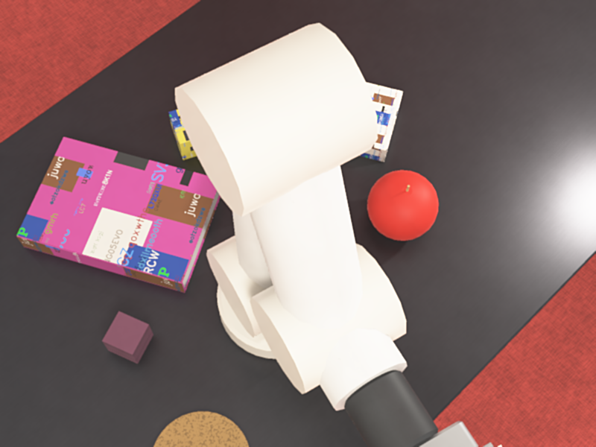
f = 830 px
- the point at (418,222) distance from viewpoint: 865 mm.
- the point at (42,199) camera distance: 896 mm.
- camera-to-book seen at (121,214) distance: 891 mm.
